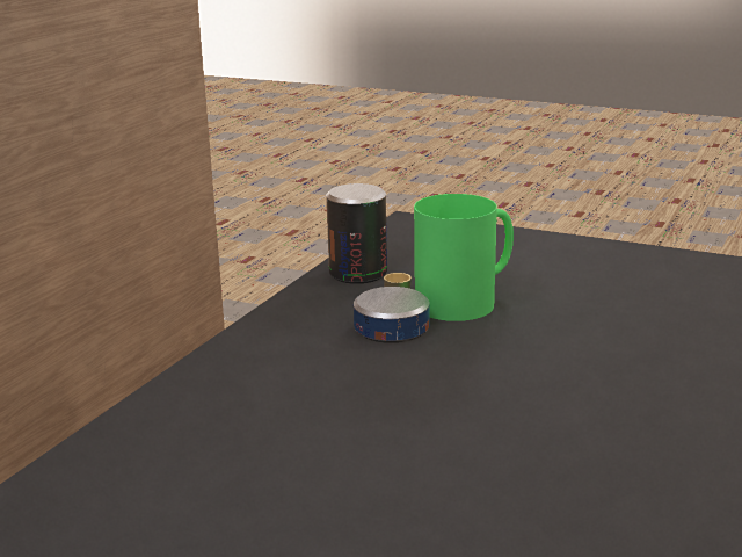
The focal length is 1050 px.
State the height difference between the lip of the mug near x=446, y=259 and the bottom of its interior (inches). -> 4.7 inches.
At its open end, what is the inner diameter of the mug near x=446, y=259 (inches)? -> 3.6 inches.
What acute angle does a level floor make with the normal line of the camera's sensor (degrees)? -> 22°.
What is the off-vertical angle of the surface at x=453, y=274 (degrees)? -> 0°.
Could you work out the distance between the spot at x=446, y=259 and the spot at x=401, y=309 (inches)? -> 3.1 inches.
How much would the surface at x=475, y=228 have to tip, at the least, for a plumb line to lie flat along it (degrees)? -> 0°.
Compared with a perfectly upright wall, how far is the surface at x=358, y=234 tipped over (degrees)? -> 0°.
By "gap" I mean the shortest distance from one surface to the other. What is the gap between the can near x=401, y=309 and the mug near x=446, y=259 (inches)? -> 0.3 inches.
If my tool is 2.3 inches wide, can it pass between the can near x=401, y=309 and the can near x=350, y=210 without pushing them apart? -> Yes.
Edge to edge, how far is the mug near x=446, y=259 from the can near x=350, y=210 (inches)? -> 2.8 inches.
